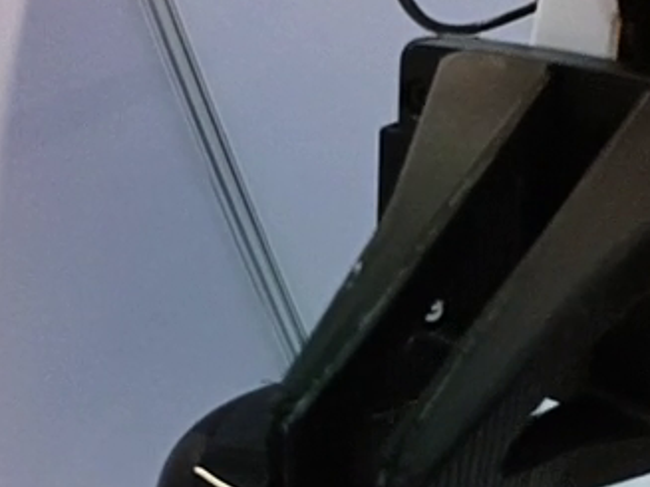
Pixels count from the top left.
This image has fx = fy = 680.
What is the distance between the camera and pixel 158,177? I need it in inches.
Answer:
It's 33 in away.
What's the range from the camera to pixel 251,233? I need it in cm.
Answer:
I'd say 97 cm.
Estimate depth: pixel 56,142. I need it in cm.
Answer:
70 cm, roughly.
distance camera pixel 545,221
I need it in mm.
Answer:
Approximately 120 mm.
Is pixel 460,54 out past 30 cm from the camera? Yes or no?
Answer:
no
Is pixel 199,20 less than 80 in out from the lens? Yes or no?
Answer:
yes
